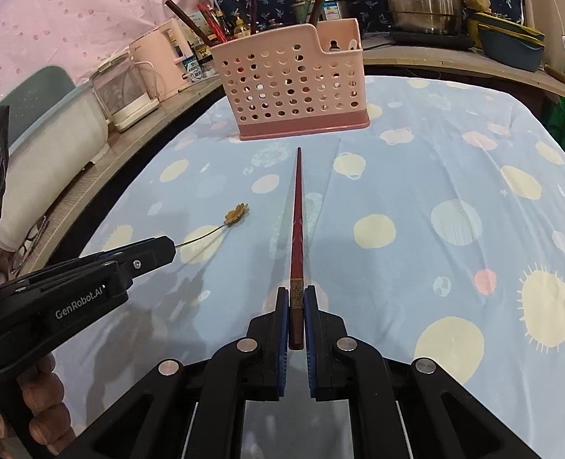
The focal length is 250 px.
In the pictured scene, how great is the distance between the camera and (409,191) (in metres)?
0.205

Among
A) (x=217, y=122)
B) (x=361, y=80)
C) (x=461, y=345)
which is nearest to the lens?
(x=461, y=345)

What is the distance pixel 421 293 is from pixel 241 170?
9.32 inches

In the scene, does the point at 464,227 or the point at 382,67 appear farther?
the point at 382,67

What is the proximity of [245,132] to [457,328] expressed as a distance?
0.345m

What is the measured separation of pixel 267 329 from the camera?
88 millimetres

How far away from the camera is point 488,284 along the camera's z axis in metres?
0.131

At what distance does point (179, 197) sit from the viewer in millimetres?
302

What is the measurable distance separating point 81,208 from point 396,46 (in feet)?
2.951

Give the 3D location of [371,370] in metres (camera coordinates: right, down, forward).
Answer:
(0.025, 0.040, 0.061)

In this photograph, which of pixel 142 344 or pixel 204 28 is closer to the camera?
pixel 142 344

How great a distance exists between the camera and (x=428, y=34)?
0.501 meters

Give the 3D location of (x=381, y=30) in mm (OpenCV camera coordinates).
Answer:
(441, -928, 838)

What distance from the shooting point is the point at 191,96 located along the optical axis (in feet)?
1.760

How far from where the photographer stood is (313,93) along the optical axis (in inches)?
11.08

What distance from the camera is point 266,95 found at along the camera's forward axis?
294mm

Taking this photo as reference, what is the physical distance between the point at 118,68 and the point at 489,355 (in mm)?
896

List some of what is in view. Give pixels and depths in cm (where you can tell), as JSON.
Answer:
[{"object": "pink perforated utensil basket", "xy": [291, 80], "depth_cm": 27.6}, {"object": "blue bowl", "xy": [508, 43]}, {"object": "dark red chopstick", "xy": [297, 219]}]
